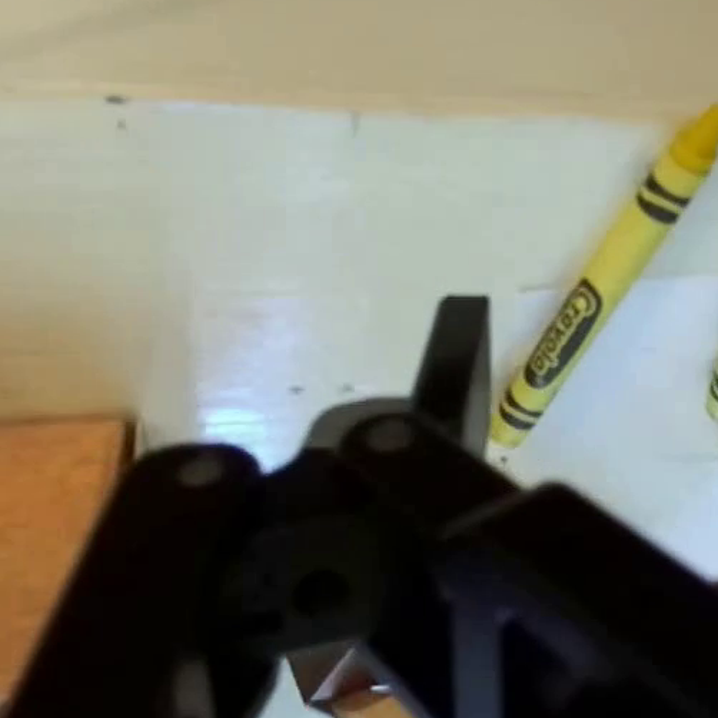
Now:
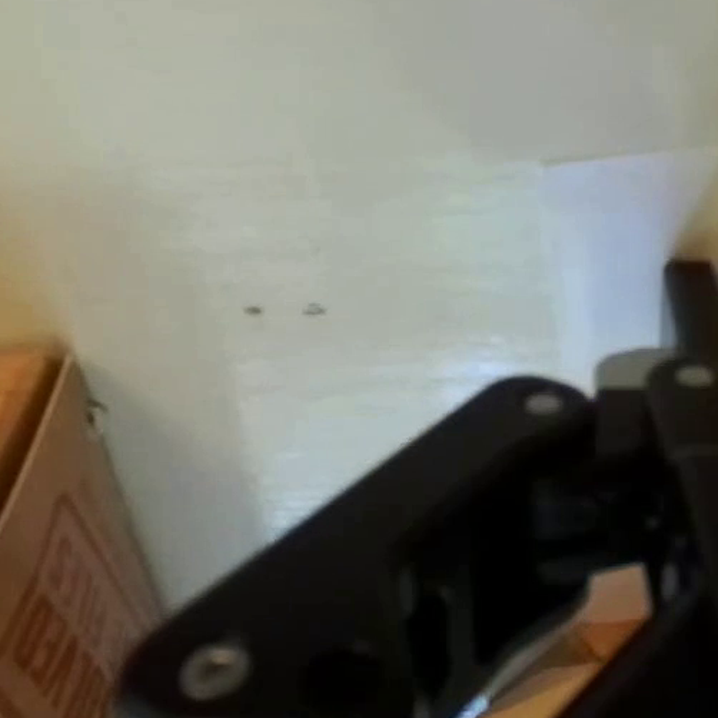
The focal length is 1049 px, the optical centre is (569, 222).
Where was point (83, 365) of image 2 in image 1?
[148, 430]
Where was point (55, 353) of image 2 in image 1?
[128, 424]
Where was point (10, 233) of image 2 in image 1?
[110, 338]
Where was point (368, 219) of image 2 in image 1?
[402, 330]
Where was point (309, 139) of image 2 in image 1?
[369, 279]
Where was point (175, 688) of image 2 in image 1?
on the gripper
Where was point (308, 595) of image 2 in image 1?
on the gripper
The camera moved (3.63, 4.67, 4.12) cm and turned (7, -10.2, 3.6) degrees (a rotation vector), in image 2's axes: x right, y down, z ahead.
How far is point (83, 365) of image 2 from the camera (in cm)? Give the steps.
Same point in image 1: (148, 430)
Lens distortion: small
Without the rotation = (148, 430) rotated by (-7, 10.2, -3.6) degrees = (360, 573)
Disparity in x = 360 - 83 = 277 px
Pixels from centre = 360 - 569 = -209 px
Depth = (focal length × move right - pixels from centre × move ahead) / disparity = (1049 × 3.63 - (-209) × 4.12) / 277 = (3807.87 - (-861.08)) / 277 = 4668.95 / 277 = 16.9 cm
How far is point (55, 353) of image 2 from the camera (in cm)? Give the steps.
Same point in image 1: (128, 424)
Lens distortion: small
Without the rotation = (128, 424) rotated by (-7, 10.2, -3.6) degrees = (341, 567)
Disparity in x = 341 - 55 = 286 px
Pixels from centre = 341 - 569 = -228 px
Depth = (focal length × move right - pixels from centre × move ahead) / disparity = (1049 × 3.63 - (-228) × 4.12) / 286 = (3807.87 - (-939.36)) / 286 = 4747.23 / 286 = 16.6 cm
